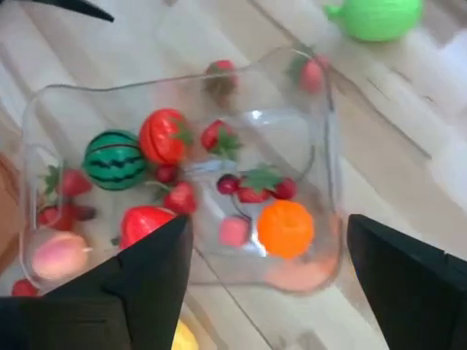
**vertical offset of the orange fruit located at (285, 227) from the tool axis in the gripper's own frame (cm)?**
down: 8.5cm

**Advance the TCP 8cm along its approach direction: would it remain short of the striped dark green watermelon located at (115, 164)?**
yes

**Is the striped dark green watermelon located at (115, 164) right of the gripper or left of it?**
left

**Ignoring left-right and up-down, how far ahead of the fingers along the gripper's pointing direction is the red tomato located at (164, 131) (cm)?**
19.4cm

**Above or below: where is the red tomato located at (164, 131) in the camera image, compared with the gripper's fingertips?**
above

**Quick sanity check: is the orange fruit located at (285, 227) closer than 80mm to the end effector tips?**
no

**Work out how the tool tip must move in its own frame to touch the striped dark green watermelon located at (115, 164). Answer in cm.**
left: 13.7cm, then down: 4.1cm, then forward: 18.6cm

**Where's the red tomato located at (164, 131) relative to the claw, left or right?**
left

